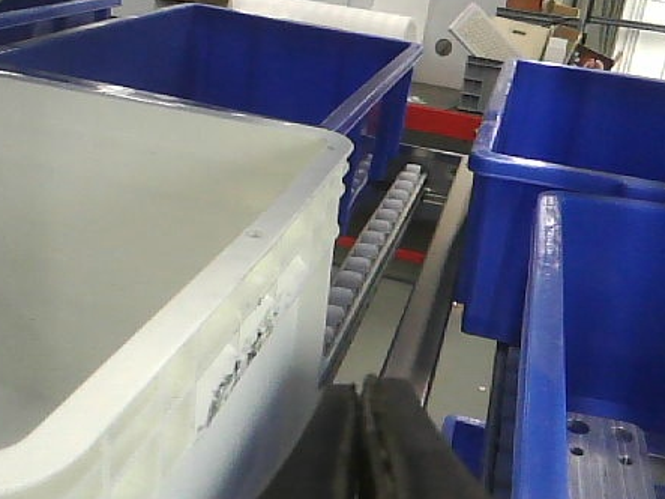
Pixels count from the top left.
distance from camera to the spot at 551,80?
The spot at 551,80 sits about 95.9 cm away.
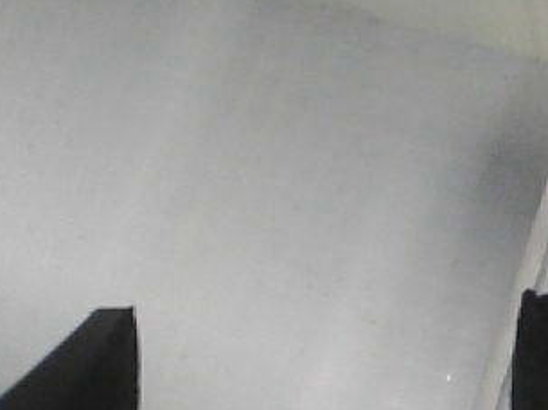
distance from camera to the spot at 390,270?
The spot at 390,270 sits about 38.3 cm away.
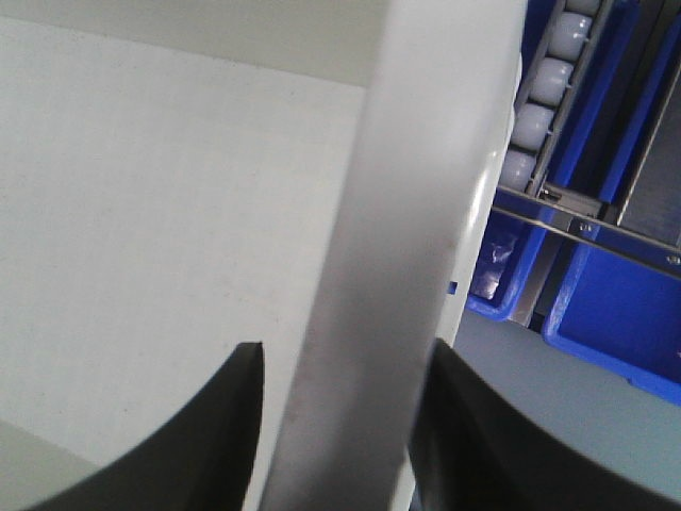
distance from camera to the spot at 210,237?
The spot at 210,237 sits about 31.5 cm away.
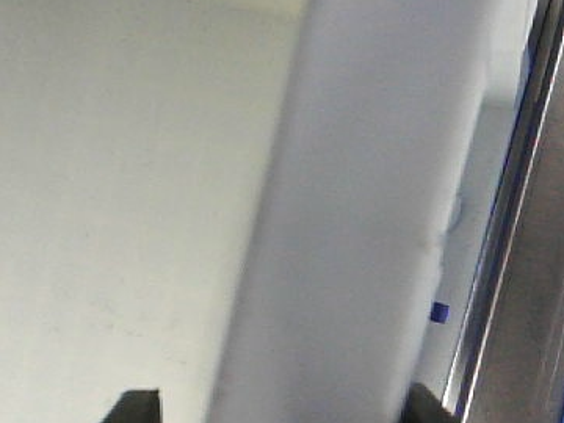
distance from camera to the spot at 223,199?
The spot at 223,199 sits about 29.8 cm away.
